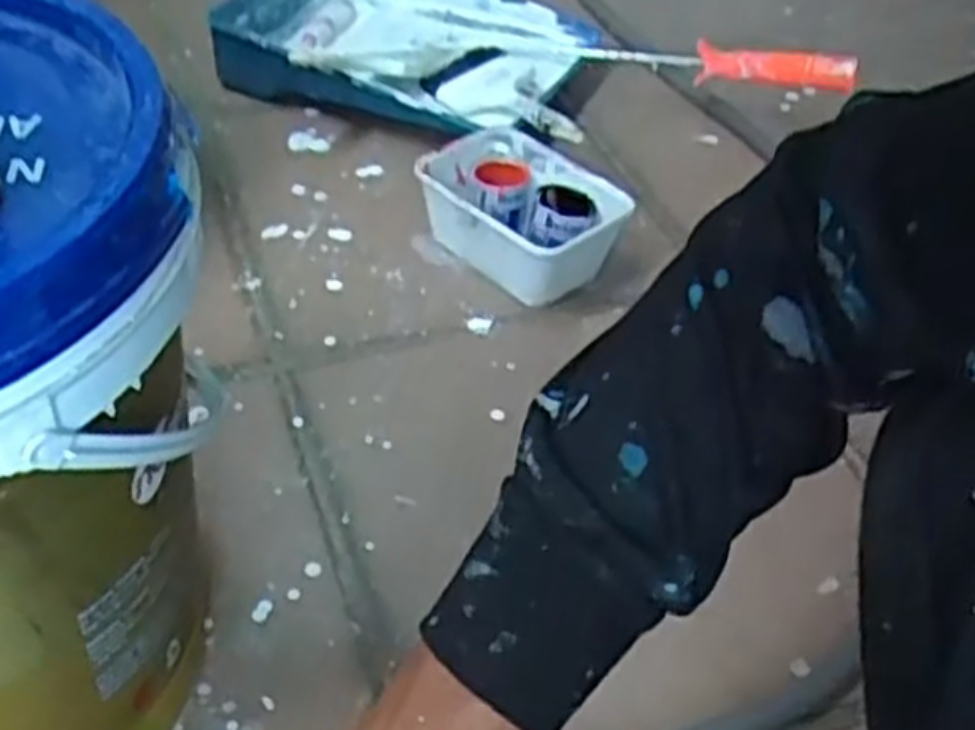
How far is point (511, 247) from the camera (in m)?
0.938
